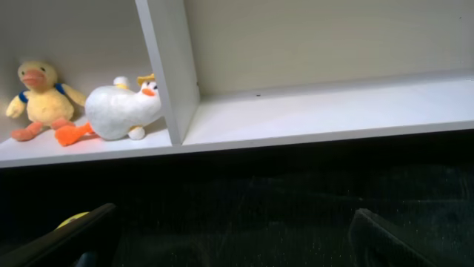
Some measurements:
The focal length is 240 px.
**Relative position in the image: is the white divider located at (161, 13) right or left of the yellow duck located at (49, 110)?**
Right.

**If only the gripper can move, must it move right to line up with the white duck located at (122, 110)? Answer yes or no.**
No.

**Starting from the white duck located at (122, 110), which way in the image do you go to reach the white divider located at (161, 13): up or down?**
Up.

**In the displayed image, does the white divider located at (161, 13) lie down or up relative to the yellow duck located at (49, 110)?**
Up.

